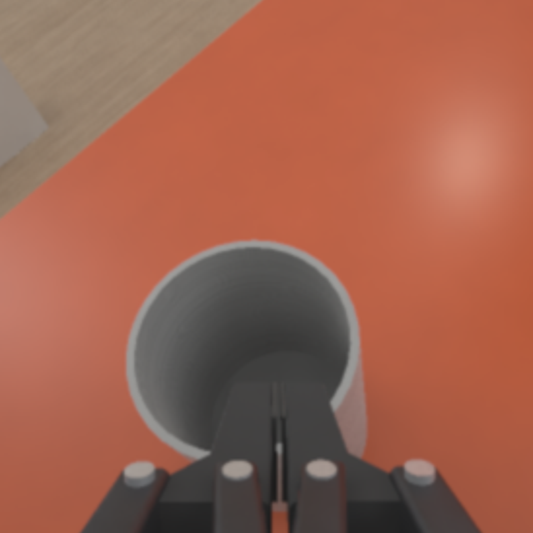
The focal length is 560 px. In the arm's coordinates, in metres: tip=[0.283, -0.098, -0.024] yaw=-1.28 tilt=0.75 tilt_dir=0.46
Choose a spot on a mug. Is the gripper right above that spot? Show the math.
Mug: pixel (244, 339)
Going straight down, the gripper lands at: (311, 478)
Gap right in the image ≈ -0.039 m
Gap up in the image ≈ 0.079 m
Image right, in the arm's axes = (cos(yaw), sin(yaw)) = (cos(-1.28), sin(-1.28)) = (0.287, -0.958)
Image up, in the arm's axes = (-sin(yaw), cos(yaw)) = (0.958, 0.287)
Move = gap right × image right + gap up × image up = -0.039 × (0.287, -0.958) + 0.079 × (0.958, 0.287) = (0.064, 0.060) m
Target = tip + move = (0.283, -0.098) + (0.064, 0.060) = (0.347, -0.038) m
Distance to move = √(0.064² + 0.060²) = 0.088 m
Lined up (within 0.02 m)? 0.088 ≥ 0.02, so no
